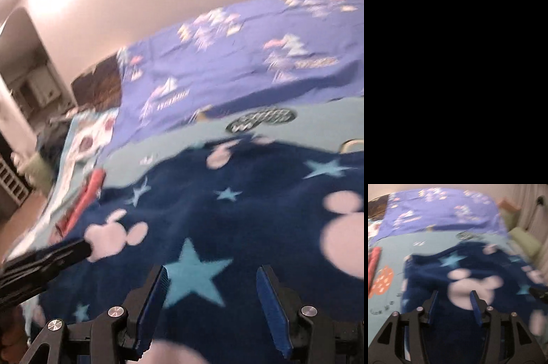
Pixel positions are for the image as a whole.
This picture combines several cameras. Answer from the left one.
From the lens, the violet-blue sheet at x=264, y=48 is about 72 cm away.
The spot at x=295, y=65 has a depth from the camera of 63 cm.
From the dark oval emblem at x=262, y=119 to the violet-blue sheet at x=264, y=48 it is 55 cm.
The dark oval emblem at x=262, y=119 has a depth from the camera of 41 cm.
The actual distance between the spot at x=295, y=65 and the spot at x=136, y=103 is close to 77 cm.
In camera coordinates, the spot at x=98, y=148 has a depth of 105 cm.
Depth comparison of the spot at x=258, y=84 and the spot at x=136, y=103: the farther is the spot at x=136, y=103.
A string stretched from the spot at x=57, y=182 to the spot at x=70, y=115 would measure 44 cm.
